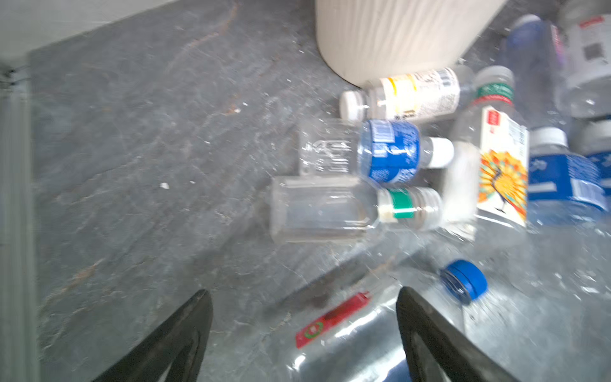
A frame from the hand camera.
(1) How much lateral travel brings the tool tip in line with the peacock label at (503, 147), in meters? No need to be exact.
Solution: 0.19 m to the right
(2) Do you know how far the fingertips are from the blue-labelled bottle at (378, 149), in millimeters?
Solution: 155 mm
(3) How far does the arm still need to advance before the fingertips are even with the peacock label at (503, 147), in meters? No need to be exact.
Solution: 0.13 m
